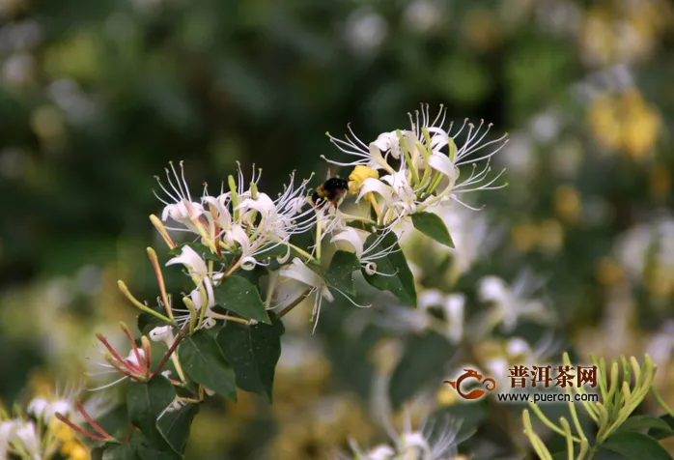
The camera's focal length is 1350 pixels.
> What does the blurred yellow flower at <625, 123> measure across?
About 5.1 cm
> The blurred yellow flower at <625, 123> or the dark green leaf at <253, 353>, farther from camera?
The blurred yellow flower
